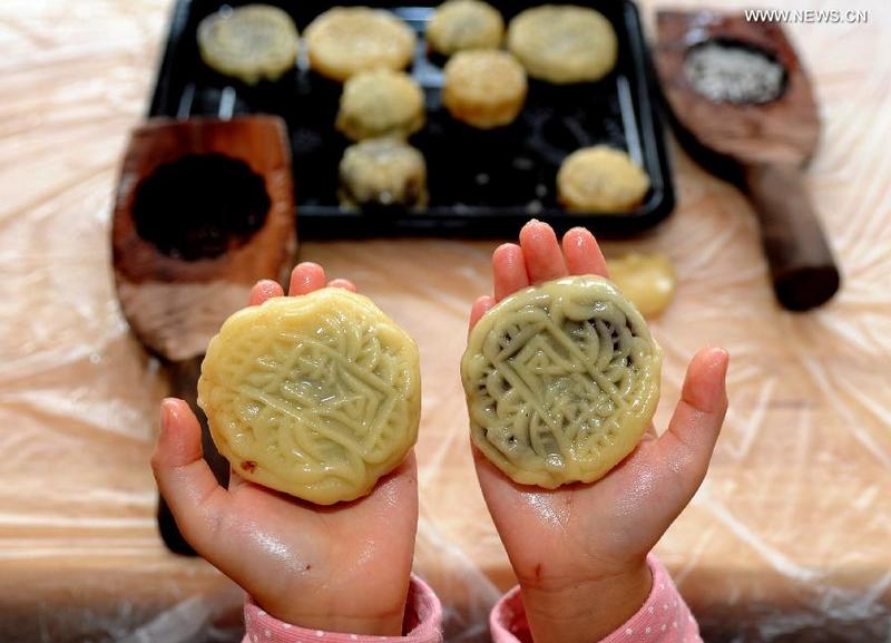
Prompt: Ignore everything else; how wide is the unbaked mooncake at pixel <312, 395>? (in centimeters) Format: JSON
Response: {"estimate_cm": 7.2}

Prompt: How far away from the viewer does the unbaked mooncake at pixel <312, 395> sit? (in centimeters) Format: JSON
Response: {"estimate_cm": 44.6}

Prompt: Could you work out the distance between the pink polka dot sleeve at pixel <634, 630> and the unbaked mooncake at pixel <312, 395>? (in centimeters) Format: JSON
Response: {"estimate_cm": 13.6}

